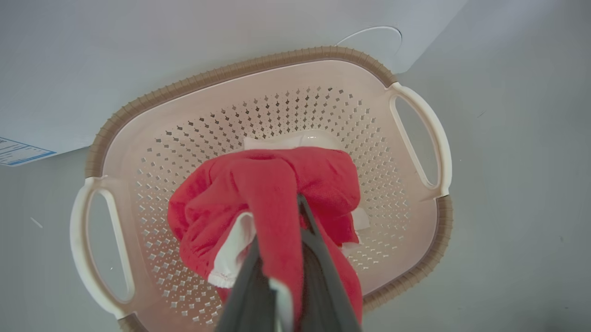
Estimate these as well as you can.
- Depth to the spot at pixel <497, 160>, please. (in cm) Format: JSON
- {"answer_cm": 39.6}
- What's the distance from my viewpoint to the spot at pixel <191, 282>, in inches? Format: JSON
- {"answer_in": 8.3}
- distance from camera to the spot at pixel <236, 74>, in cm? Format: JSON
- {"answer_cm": 23.4}
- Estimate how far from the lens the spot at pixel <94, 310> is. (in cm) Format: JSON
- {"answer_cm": 28.3}
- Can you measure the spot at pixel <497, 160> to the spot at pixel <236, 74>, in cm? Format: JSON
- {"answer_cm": 46.8}
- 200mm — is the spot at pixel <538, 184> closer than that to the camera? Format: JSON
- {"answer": false}
